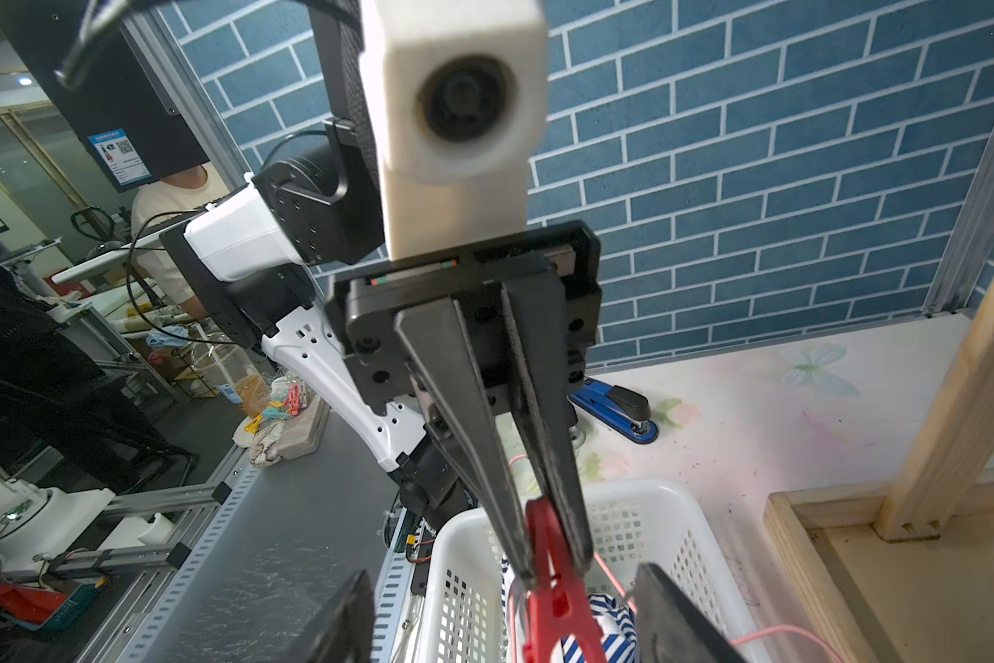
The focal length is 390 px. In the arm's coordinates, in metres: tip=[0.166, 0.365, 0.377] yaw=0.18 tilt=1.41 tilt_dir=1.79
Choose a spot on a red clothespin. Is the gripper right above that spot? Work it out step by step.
Red clothespin: at (560, 615)
Going straight down, the gripper lands at: (523, 641)
Gap right in the picture ≈ 0.011 m
Gap up in the picture ≈ 0.005 m
Picture right, in the arm's axes = (cos(yaw), sin(yaw)) = (cos(0.18), sin(0.18)) = (0.984, 0.179)
Picture up, in the arm's axes = (-sin(yaw), cos(yaw)) = (-0.179, 0.984)
Move = gap right × picture right + gap up × picture up = 0.011 × (0.984, 0.179) + 0.005 × (-0.179, 0.984) = (0.010, 0.007) m
New position = tip + move = (0.166, 0.365) + (0.010, 0.007) = (0.176, 0.372) m
Distance to move = √(0.010² + 0.007²) = 0.012 m
Lined up (within 0.02 m)? 0.012 < 0.02, so yes
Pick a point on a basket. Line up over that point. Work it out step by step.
Basket: at (648, 524)
Going straight down, the gripper lands at: (523, 641)
Gap right in the picture ≈ 0.089 m
Gap up in the picture ≈ 0.188 m
Picture right, in the arm's axes = (cos(yaw), sin(yaw)) = (cos(0.18), sin(0.18)) = (0.984, 0.179)
Picture up, in the arm's axes = (-sin(yaw), cos(yaw)) = (-0.179, 0.984)
Move = gap right × picture right + gap up × picture up = 0.089 × (0.984, 0.179) + 0.188 × (-0.179, 0.984) = (0.054, 0.201) m
New position = tip + move = (0.166, 0.365) + (0.054, 0.201) = (0.220, 0.566) m
Distance to move = √(0.054² + 0.201²) = 0.208 m
Lined up before the move (within 0.02 m)? 0.208 ≥ 0.02, so no
